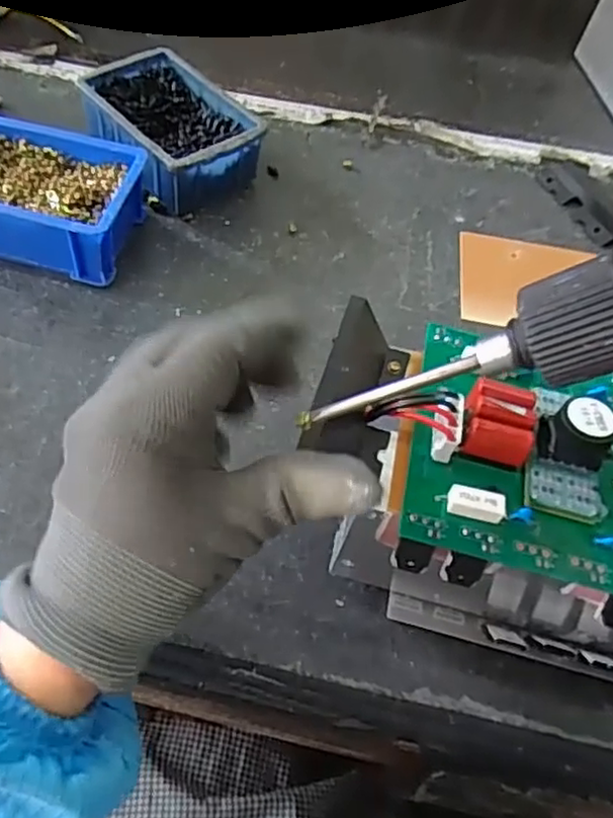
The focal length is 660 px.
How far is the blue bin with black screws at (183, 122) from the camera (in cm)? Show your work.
Edges: (112, 62), (240, 189)
Real size ≈ 15.0 cm
Apparent size = √((240 − 112)² + (189 − 62)²) = 180 px
Depth = focal length × real size / apparent size = 660 × 15.0 / 180 = 55.0 cm
